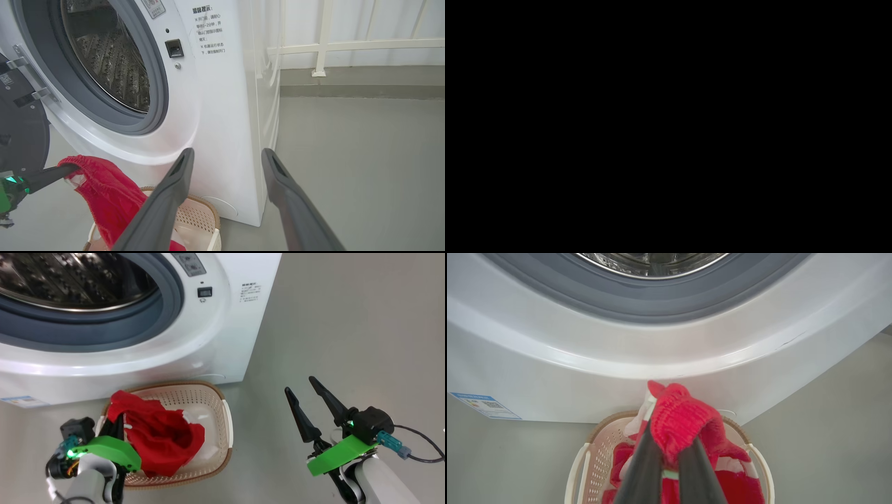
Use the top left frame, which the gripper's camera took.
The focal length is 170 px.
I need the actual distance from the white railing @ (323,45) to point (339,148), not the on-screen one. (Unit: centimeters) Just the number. 61.5
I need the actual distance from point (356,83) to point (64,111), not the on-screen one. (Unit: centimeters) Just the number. 125.3
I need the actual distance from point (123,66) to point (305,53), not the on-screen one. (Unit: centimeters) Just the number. 101.9
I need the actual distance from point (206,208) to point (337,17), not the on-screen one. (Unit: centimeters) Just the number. 119.5
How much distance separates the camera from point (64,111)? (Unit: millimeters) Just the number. 461
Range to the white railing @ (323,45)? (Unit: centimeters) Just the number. 91.6
